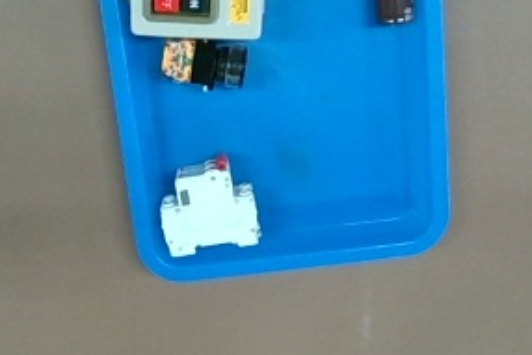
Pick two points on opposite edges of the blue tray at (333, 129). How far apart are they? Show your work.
Physical size ≈ 26.0 cm
Edges: (112, 80), (441, 43)
Size in pixels = √((441 - 112)² + (80 - 43)²) = 331 px
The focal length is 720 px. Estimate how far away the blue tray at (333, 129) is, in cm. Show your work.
Distance from the camera = focal length · physical size / size in pixels = 720 · 26.0 / 331 = 56.6 cm
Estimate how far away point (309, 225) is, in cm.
62.6
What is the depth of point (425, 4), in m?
0.560
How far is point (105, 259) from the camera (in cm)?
63.5
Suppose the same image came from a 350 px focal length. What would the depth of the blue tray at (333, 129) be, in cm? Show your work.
Distance from the camera = focal length · physical size / size in pixels = 350 · 26.0 / 331 = 27.5 cm
